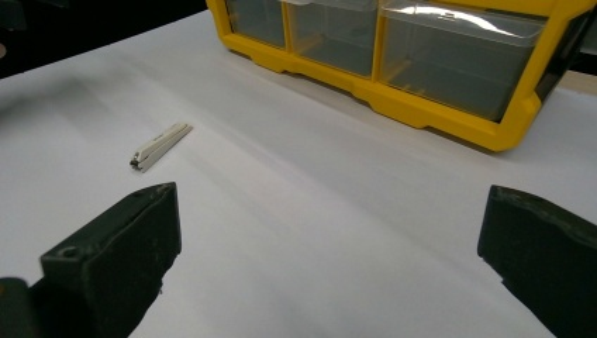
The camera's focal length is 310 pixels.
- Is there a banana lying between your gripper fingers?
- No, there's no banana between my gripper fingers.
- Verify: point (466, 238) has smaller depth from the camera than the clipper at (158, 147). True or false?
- true
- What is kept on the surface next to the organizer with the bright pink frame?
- The organizer's frame is actually yellow, not pink, and a small, slim metallic item lies on the white surface near it.
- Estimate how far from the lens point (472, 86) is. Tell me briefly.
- Maybe 24.6cm.
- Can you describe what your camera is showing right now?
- I see a white surface with a small, slim metallic item that looks like a nail clipper, a yellow-framed organizer with clear drawers behind it, and my two dark gripper fingers at the sides.
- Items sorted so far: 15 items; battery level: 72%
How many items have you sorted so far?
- 15 items
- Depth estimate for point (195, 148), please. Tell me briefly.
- 29.6cm, roughly.
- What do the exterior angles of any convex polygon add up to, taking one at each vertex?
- They always add up to 360 degrees.
